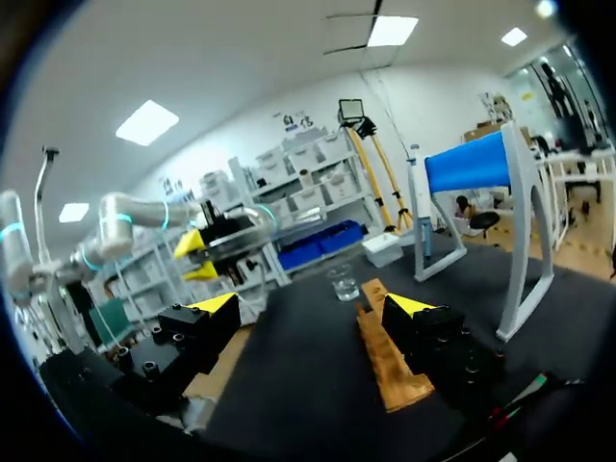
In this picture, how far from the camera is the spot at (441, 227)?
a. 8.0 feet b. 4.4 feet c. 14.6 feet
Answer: a.
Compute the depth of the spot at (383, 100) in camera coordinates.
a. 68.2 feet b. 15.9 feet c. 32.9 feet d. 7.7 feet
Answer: d.
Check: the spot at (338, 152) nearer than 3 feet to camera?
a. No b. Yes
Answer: a.
